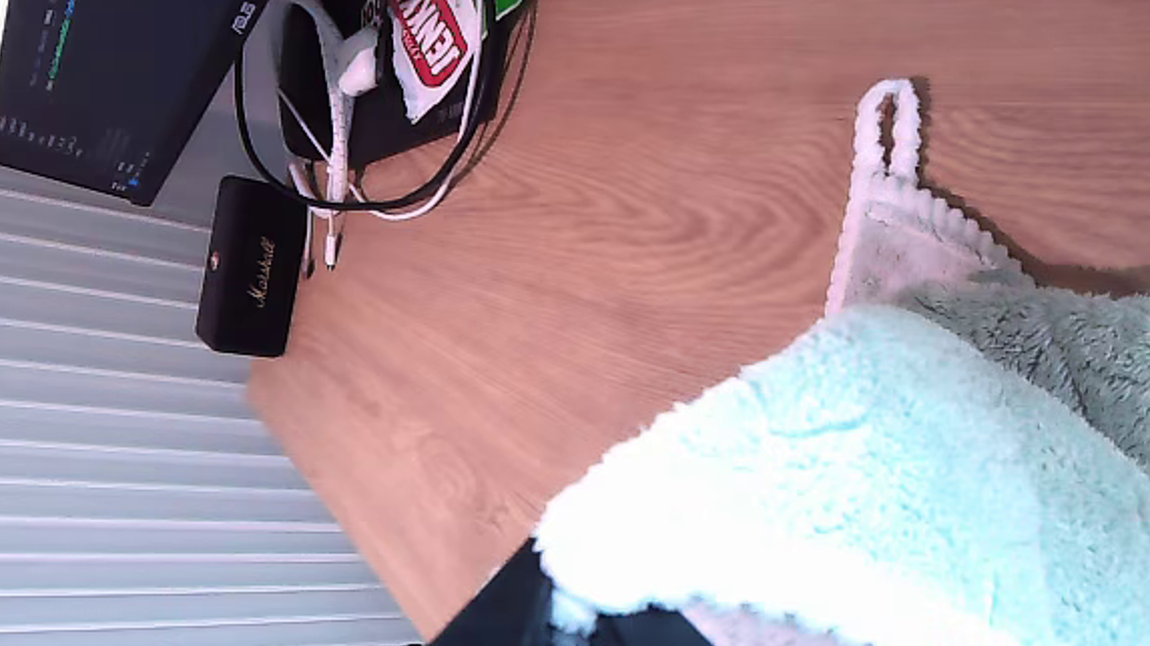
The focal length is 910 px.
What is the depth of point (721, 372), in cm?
36.5
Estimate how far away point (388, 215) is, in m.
0.674
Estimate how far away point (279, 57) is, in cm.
77.9
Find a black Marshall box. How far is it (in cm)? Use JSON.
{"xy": [255, 267], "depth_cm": 82.4}
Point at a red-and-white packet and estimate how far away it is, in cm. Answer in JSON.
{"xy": [422, 11], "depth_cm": 60.6}
